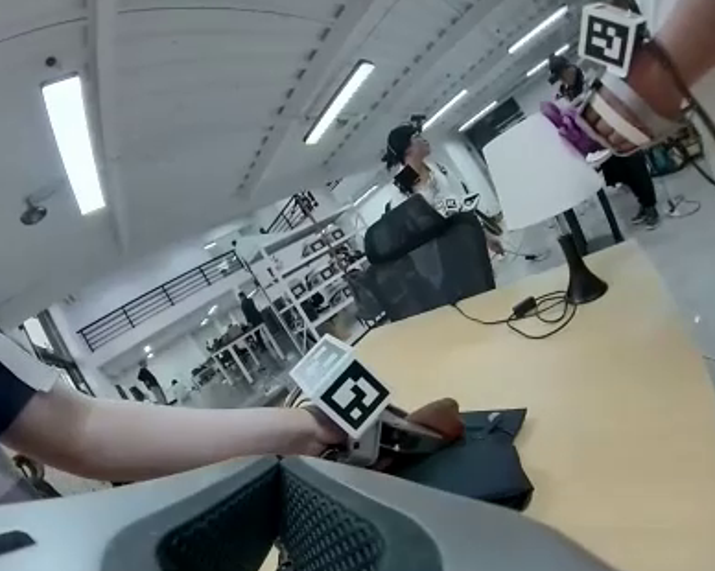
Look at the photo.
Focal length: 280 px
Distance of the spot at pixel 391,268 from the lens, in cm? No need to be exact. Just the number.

121

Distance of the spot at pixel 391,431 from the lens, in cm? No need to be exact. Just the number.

28

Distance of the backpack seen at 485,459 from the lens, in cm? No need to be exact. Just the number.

28

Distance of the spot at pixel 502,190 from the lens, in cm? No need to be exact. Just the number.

58

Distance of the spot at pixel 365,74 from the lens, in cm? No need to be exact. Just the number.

256

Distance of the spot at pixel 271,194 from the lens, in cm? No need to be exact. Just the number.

426

